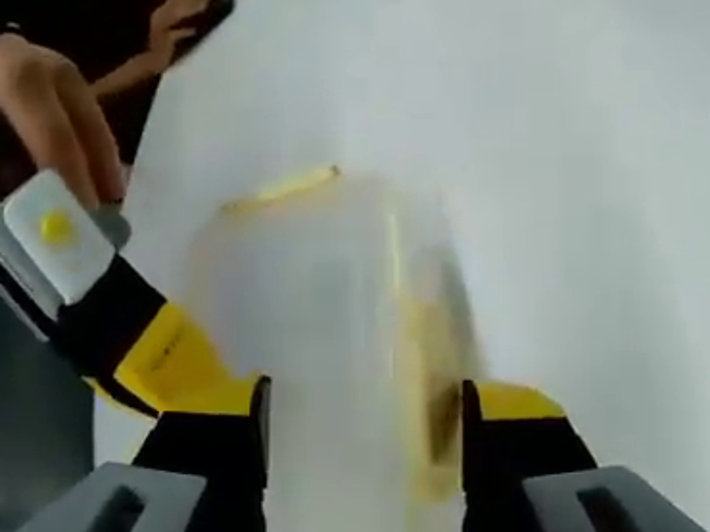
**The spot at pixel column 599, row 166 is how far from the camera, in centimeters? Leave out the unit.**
16.9

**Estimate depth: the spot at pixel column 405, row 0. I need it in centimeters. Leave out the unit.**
27.9

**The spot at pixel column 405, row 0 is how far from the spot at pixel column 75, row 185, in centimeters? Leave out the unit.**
29.2

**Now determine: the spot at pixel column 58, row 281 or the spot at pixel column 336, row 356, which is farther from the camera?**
spot at pixel column 336, row 356

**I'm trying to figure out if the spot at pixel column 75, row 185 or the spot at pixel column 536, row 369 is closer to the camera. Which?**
spot at pixel column 75, row 185

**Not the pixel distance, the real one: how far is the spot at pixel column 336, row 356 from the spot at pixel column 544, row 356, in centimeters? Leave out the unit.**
10.2

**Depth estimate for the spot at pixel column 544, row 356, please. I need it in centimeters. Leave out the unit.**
15.9

